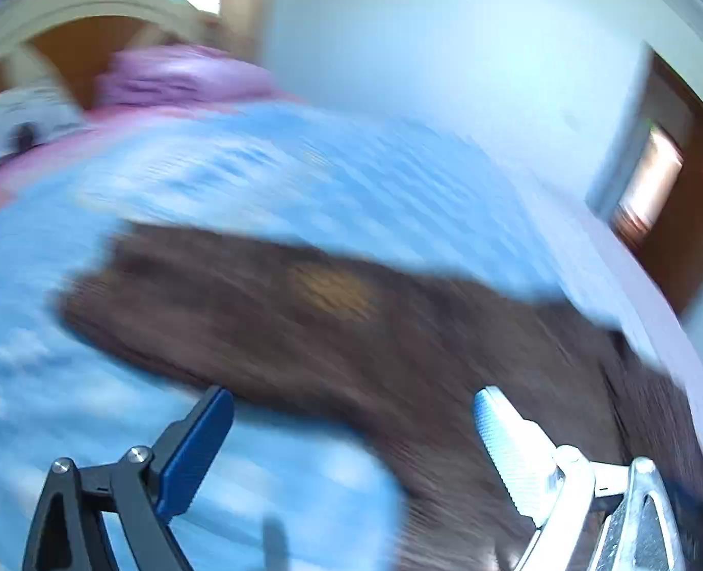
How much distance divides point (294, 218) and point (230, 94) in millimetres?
754

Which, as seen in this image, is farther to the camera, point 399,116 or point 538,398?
point 399,116

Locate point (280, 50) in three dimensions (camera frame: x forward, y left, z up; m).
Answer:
(1.636, 0.473, 1.603)

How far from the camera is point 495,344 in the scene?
207 millimetres

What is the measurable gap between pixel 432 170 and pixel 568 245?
0.303 m

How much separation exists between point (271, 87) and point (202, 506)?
1255 millimetres

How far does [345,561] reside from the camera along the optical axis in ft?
0.306

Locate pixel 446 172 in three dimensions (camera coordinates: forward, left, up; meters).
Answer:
(0.595, -0.196, 0.235)

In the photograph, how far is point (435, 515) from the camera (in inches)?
4.41

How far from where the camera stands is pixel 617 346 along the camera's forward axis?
0.251 meters

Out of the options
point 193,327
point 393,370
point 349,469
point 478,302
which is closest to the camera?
point 349,469

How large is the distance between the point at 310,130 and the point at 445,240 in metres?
0.416

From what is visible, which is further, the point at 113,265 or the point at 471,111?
the point at 471,111

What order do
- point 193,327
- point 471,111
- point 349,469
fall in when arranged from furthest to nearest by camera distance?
1. point 471,111
2. point 193,327
3. point 349,469

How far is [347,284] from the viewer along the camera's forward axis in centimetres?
23.3

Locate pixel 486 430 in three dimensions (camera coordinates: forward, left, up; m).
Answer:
(0.093, -0.047, -0.050)

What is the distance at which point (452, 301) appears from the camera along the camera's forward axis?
23.7cm

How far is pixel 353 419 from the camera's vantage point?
14.7cm

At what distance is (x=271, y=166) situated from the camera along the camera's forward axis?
1.266 feet

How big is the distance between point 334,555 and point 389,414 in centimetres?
7.9

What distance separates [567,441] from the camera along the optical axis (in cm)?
15.0

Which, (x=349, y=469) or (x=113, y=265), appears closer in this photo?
(x=349, y=469)

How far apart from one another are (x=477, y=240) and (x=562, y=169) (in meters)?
1.953
